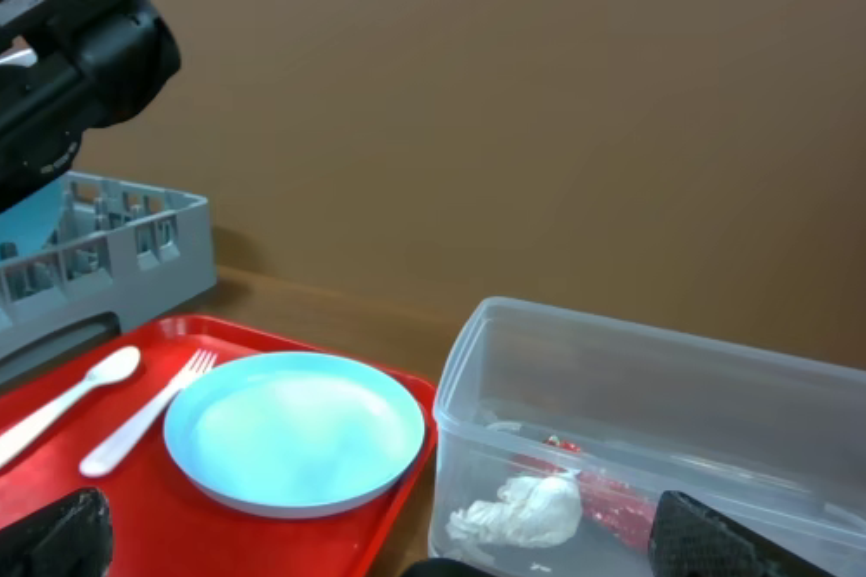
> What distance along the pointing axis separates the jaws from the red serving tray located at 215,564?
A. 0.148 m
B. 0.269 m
A.
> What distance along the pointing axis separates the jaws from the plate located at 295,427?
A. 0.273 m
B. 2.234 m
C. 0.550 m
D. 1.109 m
A.
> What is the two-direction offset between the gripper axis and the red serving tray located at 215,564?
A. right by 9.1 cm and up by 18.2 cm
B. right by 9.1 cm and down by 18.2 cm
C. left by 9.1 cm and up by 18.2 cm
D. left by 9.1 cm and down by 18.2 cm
D.
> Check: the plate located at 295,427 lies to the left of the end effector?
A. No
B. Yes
B.
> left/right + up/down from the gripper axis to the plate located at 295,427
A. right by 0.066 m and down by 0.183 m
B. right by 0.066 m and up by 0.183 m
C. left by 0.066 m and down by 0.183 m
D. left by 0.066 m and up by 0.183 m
C.
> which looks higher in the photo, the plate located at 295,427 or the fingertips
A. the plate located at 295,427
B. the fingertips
A.
